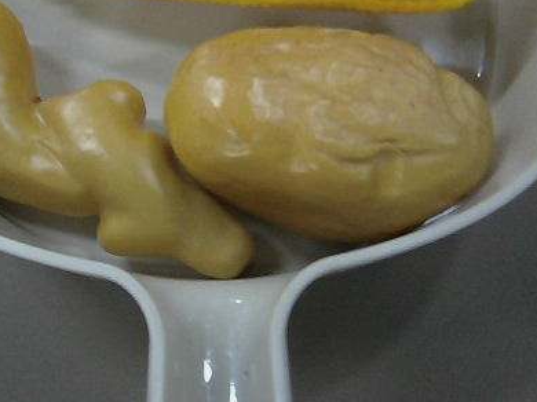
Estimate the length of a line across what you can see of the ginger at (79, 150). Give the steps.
Actual size ≈ 4.6 cm
Opposite edges: (43, 208), (122, 81)
Apparent size = √((122 − 43)² + (208 − 81)²) = 150 px
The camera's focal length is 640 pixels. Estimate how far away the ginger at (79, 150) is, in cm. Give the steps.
Depth = focal length × actual size / apparent size = 640 × 4.6 / 150 = 19.6 cm
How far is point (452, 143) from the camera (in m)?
0.170
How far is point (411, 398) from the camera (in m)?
0.201
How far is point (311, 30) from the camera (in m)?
0.182
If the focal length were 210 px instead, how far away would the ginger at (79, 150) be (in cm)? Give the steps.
Depth = focal length × actual size / apparent size = 210 × 4.6 / 150 = 6.4 cm
